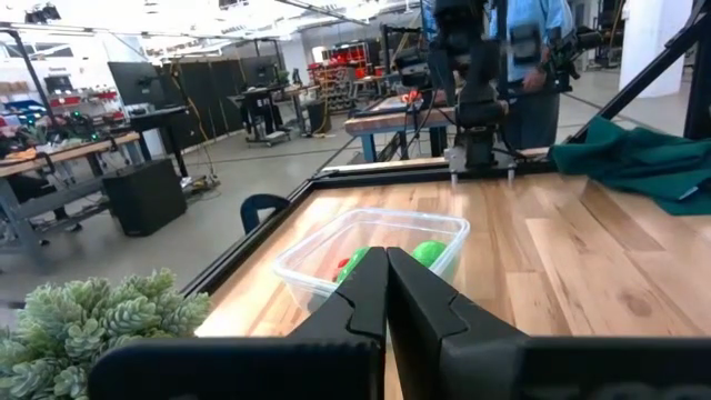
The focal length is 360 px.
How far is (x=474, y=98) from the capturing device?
54.2cm

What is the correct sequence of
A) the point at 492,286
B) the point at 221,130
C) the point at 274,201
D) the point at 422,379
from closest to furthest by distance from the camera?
the point at 422,379 < the point at 492,286 < the point at 274,201 < the point at 221,130

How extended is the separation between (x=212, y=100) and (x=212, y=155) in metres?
0.831

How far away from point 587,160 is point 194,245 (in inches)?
110.04

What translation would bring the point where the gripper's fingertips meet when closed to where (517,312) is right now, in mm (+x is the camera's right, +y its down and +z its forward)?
(144, 87, 239)

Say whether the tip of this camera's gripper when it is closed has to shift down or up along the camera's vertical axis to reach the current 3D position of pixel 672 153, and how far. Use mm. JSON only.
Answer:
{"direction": "up", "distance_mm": 93}

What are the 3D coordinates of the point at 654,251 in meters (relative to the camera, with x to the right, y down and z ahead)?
(0.335, 0.054, 0.402)

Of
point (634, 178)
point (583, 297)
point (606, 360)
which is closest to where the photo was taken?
point (606, 360)

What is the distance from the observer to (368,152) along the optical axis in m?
1.844

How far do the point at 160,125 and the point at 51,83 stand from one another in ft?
4.923

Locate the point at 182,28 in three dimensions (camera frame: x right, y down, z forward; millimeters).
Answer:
(-2414, -2411, 4900)

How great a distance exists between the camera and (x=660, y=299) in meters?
0.334

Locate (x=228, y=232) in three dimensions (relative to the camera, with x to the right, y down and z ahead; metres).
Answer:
(-1.062, 0.237, 2.933)

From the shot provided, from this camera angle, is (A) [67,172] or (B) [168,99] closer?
(A) [67,172]

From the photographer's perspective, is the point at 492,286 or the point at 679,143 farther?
the point at 679,143

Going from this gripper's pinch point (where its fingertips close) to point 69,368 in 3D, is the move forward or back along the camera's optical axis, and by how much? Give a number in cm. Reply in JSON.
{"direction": "forward", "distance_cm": 9.0}

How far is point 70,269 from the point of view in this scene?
2746 millimetres

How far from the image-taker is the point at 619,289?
354mm

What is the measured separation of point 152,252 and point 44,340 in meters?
2.969

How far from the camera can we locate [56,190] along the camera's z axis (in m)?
3.130

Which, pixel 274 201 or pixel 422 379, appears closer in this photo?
pixel 422 379

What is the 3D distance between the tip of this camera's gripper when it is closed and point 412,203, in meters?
0.549

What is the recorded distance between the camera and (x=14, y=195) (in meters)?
2.873

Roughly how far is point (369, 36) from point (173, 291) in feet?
17.430

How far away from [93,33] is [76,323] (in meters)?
5.522

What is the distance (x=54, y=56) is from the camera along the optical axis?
13.448 ft

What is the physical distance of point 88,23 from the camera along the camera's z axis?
434.3 centimetres
